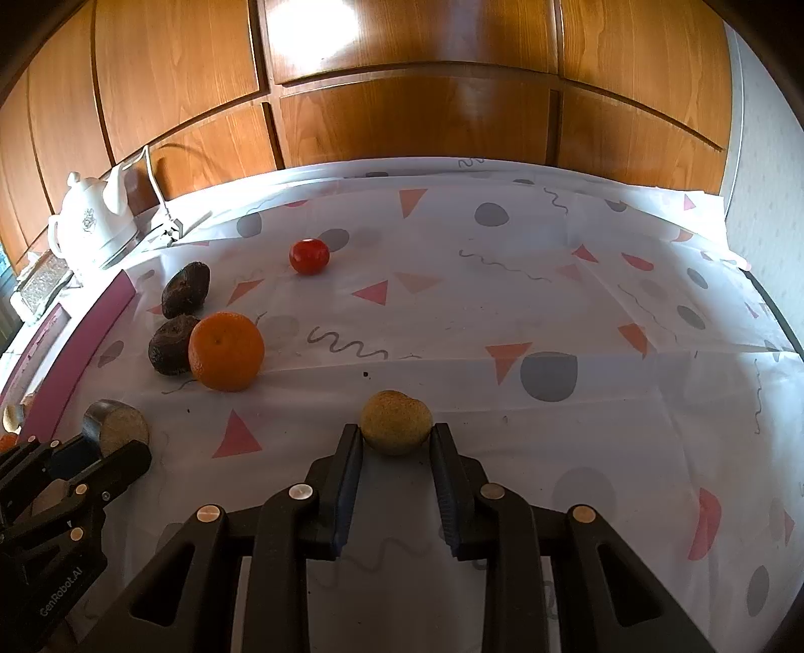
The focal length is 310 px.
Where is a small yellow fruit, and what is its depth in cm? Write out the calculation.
Pixel: (395, 422)
Opposite edges: (362, 410), (426, 438)
Size in pixels = √((426 - 362)² + (438 - 410)²) = 70 px
Real size ≈ 2.7 cm
Depth = focal length × real size / size in pixels = 310 × 2.7 / 70 = 12.0 cm
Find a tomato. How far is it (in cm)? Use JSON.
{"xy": [311, 252], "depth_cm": 20.8}
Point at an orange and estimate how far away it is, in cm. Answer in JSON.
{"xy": [227, 350], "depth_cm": 13.0}
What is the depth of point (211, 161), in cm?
35.8
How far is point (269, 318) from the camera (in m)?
0.186
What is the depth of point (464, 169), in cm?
33.5
